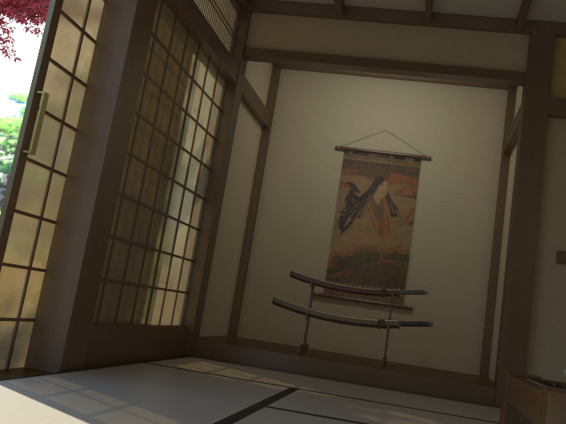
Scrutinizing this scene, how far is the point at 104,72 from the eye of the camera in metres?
3.80

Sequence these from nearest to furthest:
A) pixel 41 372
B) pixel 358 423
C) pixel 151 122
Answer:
pixel 358 423 → pixel 41 372 → pixel 151 122

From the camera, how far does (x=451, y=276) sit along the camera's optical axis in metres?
6.69

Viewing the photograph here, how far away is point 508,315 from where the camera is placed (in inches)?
204

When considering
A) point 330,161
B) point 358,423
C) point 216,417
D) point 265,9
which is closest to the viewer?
point 216,417

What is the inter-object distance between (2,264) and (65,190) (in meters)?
0.56

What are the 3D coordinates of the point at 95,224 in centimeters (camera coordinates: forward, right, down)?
(373, -97, 6)

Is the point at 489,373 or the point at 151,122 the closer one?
the point at 151,122

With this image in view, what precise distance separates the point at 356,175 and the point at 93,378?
4.04 m

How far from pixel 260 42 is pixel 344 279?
2.40 meters

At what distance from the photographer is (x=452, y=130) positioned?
6906mm

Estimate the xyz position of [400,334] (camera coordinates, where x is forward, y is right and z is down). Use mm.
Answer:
(6690, 1110, 1155)

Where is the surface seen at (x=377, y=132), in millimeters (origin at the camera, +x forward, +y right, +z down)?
(7043, 950, -801)

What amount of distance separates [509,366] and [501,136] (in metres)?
2.55

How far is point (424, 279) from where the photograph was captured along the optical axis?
6733mm

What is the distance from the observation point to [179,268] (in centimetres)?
537

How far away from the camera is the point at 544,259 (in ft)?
17.3

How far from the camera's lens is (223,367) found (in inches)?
198

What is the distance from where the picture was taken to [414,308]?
264 inches

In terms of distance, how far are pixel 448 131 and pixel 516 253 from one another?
6.61ft

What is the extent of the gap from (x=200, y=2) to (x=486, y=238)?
3492 mm

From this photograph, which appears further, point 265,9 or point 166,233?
point 265,9

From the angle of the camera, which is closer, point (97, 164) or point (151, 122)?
point (97, 164)
